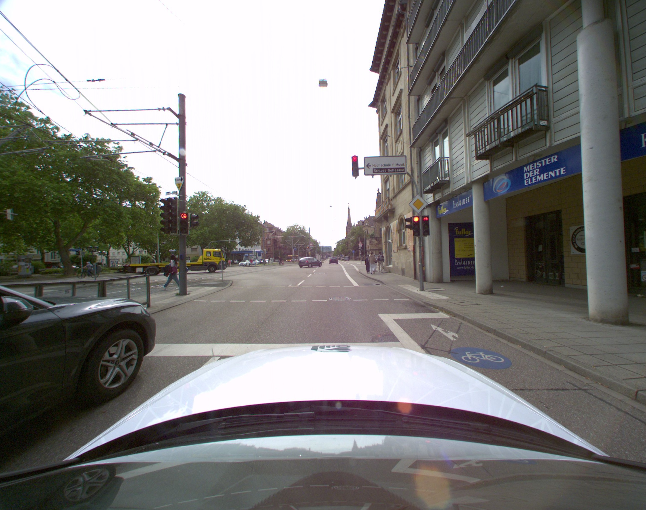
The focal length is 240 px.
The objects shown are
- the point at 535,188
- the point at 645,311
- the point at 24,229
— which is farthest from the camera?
the point at 24,229

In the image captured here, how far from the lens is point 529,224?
11.1m

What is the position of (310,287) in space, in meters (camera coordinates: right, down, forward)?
(-0.84, 1.63, 11.73)

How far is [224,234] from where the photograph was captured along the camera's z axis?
6767 centimetres

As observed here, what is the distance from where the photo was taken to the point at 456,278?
12575 mm

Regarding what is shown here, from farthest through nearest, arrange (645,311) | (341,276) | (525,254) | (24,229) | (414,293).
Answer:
(24,229), (341,276), (525,254), (414,293), (645,311)

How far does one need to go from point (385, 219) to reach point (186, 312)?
1634 centimetres

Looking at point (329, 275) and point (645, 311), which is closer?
point (645, 311)

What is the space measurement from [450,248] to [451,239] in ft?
1.48

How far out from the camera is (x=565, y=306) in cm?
595

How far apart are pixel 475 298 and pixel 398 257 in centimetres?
942

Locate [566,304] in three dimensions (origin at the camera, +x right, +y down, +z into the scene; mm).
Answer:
(6128, 1297, 6202)

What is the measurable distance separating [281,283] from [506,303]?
10409 mm

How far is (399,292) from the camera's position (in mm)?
9713

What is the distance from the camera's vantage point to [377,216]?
70.0 feet

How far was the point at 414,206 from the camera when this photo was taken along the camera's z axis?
33.0 feet

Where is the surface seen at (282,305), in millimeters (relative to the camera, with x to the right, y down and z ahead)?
(-1377, 1599, 7466)

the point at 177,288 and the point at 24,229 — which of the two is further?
the point at 24,229

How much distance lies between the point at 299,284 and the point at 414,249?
6649 mm

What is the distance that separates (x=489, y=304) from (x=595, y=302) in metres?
1.98

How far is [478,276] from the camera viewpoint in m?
8.48

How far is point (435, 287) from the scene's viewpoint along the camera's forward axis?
10415 mm

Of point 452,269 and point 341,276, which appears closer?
point 452,269
